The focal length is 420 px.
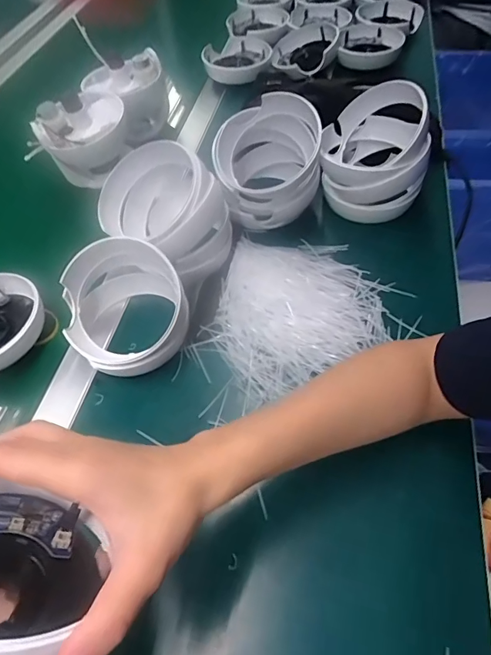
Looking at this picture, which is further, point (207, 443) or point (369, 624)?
point (369, 624)

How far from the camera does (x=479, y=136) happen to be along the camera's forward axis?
0.876 m

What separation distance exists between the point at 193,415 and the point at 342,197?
0.303m

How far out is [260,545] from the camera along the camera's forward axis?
323 mm

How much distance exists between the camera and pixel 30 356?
17.71 inches

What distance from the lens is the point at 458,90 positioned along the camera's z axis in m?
1.110

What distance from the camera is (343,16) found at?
778 mm

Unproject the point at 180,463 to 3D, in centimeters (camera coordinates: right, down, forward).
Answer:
(-3.5, 7.3, 22.6)

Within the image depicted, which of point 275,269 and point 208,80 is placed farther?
point 208,80

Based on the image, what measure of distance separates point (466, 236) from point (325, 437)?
741mm

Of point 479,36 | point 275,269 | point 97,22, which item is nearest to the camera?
point 275,269

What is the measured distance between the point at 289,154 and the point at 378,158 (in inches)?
4.60

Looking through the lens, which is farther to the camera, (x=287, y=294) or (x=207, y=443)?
(x=287, y=294)

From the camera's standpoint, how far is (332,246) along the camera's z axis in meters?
0.493

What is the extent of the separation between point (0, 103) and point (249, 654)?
737 mm

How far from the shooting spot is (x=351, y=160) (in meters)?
0.553

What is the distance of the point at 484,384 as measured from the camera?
0.974ft

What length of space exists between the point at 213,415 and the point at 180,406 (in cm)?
3.4

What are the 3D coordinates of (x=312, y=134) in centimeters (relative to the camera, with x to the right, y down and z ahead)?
(7.6, -22.0, 47.9)

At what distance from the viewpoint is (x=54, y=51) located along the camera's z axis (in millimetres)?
624

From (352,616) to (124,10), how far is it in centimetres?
157.1

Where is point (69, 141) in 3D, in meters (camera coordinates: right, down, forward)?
(-0.222, -0.235, 0.530)

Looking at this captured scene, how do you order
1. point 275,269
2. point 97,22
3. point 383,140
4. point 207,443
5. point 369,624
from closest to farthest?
point 207,443 → point 369,624 → point 275,269 → point 383,140 → point 97,22
